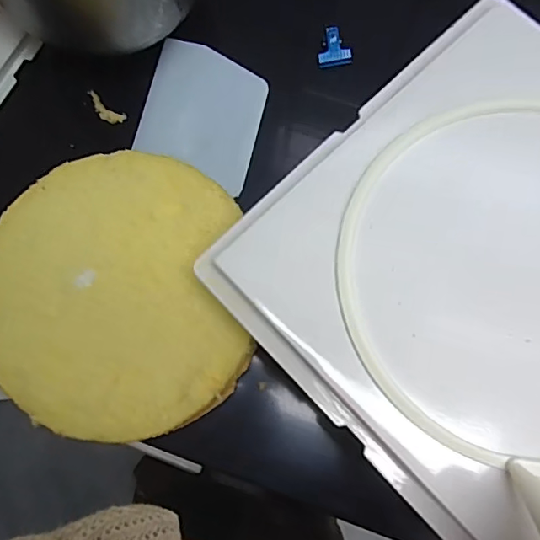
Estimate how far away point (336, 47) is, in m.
0.550
